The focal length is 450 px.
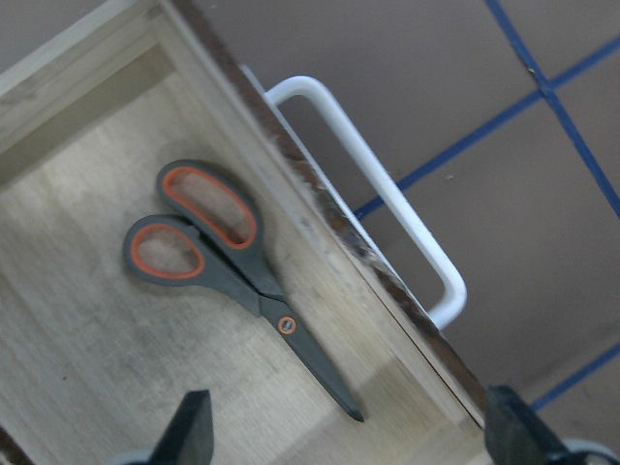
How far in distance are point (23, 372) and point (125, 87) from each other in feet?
0.586

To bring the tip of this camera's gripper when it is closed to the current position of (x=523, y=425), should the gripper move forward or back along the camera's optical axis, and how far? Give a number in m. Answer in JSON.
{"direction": "back", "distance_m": 0.041}

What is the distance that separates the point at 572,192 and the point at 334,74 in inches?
9.34

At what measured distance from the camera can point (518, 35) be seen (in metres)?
0.390

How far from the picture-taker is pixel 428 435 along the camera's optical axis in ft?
0.958

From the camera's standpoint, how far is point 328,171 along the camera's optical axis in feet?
1.293

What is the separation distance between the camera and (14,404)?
0.867 feet

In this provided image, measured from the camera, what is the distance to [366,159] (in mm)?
251

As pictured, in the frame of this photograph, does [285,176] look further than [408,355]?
No

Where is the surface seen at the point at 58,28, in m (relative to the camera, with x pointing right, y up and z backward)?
(-0.213, 0.174, -0.377)

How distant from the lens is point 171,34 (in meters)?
0.235

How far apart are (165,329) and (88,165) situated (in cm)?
10.8

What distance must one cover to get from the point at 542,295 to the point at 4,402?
0.420 m

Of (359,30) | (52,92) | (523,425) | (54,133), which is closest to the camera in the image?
(523,425)

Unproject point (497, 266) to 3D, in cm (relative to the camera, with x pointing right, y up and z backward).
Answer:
(16.8, -2.9, -40.6)

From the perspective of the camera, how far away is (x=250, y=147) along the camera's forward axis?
244 mm

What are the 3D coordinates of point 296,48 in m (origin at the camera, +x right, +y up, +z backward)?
(-0.012, 0.159, -0.385)

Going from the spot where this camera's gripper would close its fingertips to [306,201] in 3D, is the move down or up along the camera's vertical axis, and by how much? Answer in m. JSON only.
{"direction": "up", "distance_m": 0.075}

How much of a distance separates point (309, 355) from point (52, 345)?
15.3 centimetres

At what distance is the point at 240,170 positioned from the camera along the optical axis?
279 mm

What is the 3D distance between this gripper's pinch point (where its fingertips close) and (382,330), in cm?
11.4

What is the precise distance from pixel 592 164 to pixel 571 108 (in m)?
0.054

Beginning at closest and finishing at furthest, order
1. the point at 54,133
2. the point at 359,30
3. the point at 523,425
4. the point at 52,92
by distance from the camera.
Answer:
the point at 523,425
the point at 52,92
the point at 54,133
the point at 359,30

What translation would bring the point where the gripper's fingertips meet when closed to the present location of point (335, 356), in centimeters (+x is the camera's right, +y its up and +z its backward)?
(0.3, -2.0, -12.8)

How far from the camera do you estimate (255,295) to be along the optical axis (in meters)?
0.271

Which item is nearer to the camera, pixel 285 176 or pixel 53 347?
pixel 285 176
